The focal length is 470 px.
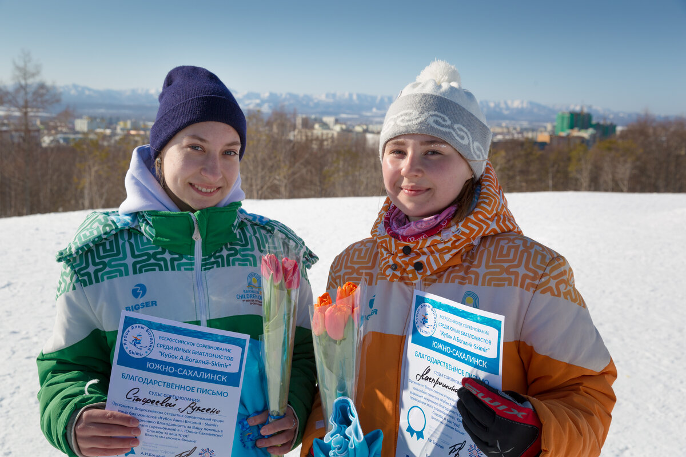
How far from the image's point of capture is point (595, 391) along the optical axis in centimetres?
147

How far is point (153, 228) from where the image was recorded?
5.75ft

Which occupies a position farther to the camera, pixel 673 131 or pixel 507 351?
pixel 673 131

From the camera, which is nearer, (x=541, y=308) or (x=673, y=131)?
(x=541, y=308)

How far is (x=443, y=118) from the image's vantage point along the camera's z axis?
1.67 metres

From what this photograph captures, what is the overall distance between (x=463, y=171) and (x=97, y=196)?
32262mm

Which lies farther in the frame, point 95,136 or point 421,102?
point 95,136

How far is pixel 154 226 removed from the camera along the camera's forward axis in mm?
1736

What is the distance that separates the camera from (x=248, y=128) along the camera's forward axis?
32.8 meters

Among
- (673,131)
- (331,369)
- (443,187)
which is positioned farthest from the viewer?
(673,131)

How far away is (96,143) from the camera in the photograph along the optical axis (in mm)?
30891

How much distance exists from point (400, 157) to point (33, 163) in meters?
36.4

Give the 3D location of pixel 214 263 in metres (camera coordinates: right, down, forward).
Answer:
(-0.49, 0.13, 1.80)

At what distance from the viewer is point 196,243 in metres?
1.77

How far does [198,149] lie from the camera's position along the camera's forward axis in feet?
5.94

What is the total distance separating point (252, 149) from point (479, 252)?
32.2 metres

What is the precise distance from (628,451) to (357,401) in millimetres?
2968

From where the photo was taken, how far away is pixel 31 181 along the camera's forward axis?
107 feet

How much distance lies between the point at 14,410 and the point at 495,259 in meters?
3.95

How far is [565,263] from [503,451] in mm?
647

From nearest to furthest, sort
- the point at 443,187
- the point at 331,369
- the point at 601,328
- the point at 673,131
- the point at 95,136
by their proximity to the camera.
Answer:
the point at 331,369 < the point at 443,187 < the point at 601,328 < the point at 95,136 < the point at 673,131

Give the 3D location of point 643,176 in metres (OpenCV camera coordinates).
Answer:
(30.17, -5.25, 47.19)

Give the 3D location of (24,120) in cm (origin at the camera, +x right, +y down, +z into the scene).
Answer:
(-1818, -618, 2680)
